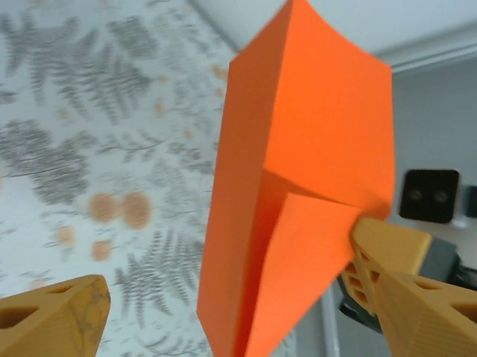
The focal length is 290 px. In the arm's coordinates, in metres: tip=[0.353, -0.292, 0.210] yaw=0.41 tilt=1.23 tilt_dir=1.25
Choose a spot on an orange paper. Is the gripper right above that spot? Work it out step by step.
Orange paper: at (307, 143)
Spot straight below the gripper: left of the image
Offset right in the image ≈ 0.044 m
Offset up in the image ≈ 0.066 m
Image right, in the arm's axes = (cos(yaw), sin(yaw)) = (cos(0.41), sin(0.41)) = (0.917, 0.399)
Image up, in the arm's axes = (-sin(yaw), cos(yaw)) = (-0.399, 0.917)
Move = offset right × image right + offset up × image up = 0.044 × (0.917, 0.399) + 0.066 × (-0.399, 0.917) = (0.014, 0.078) m
Target = tip + move = (0.353, -0.292) + (0.014, 0.078) = (0.367, -0.214) m
Length of the move = √(0.014² + 0.078²) = 0.079 m
Lined up (within 0.02 m)? 0.079 ≥ 0.02, so no
